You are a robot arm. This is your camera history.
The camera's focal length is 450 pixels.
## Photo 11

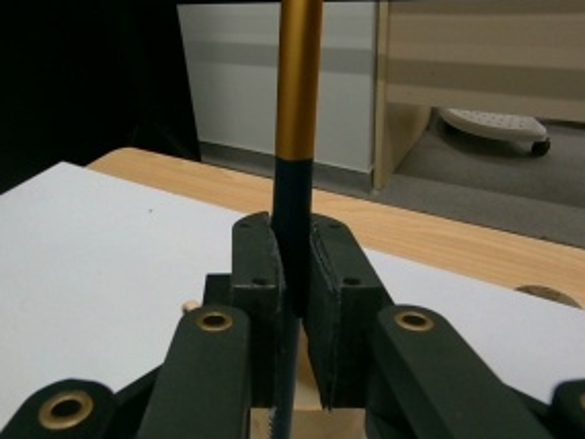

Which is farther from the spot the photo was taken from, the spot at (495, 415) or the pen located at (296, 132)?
The pen located at (296, 132)
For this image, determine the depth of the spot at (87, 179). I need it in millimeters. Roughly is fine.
514 millimeters
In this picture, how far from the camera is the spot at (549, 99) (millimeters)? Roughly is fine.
1255 millimeters
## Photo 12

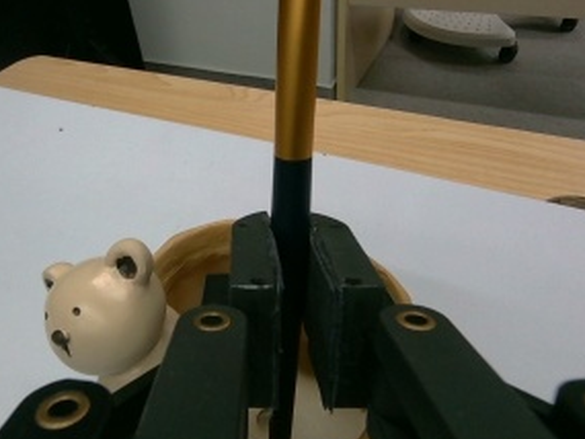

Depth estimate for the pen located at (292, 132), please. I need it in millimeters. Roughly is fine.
90 millimeters
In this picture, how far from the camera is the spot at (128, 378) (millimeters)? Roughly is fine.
77 millimeters
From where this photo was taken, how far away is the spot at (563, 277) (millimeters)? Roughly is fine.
211 millimeters
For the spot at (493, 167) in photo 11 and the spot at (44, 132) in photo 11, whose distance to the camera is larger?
The spot at (493, 167) in photo 11
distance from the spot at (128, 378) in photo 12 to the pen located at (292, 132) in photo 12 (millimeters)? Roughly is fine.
56 millimeters
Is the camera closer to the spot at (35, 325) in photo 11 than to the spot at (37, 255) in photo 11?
Yes
